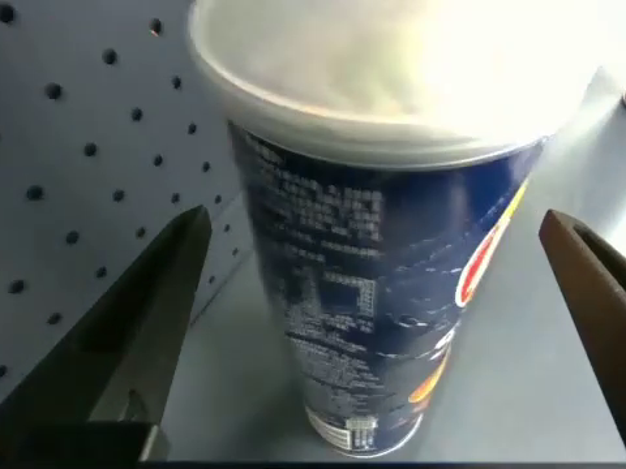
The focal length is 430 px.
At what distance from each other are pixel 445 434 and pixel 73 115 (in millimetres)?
222

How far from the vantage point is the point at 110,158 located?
0.585ft

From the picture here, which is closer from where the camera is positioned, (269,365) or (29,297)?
(29,297)

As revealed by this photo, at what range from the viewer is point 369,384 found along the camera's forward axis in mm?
133

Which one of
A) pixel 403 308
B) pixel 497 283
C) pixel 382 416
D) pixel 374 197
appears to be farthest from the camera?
pixel 497 283

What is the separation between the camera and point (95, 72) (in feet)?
0.525

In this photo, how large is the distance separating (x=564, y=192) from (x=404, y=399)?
251mm

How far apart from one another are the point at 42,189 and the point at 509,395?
0.784 ft

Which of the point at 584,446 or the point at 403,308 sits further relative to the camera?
the point at 584,446

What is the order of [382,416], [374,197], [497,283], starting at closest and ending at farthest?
[374,197]
[382,416]
[497,283]

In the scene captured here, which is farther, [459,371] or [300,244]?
[459,371]

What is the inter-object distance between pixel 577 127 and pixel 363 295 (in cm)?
37.0

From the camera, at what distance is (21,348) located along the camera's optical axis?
0.573 feet

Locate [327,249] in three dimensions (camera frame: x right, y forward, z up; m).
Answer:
(0.003, 0.088, -0.003)

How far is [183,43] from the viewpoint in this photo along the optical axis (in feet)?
0.617

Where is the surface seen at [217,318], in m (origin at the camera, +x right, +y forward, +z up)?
(-0.060, 0.276, -0.054)

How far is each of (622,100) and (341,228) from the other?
0.433 metres

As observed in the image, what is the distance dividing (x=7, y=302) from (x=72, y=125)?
0.225 ft

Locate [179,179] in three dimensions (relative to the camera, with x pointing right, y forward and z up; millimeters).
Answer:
(-65, 218, 27)

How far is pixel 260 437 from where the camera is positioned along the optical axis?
229 mm

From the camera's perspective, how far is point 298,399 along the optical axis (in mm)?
239

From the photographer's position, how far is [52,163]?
0.519ft

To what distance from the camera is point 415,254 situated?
85 millimetres
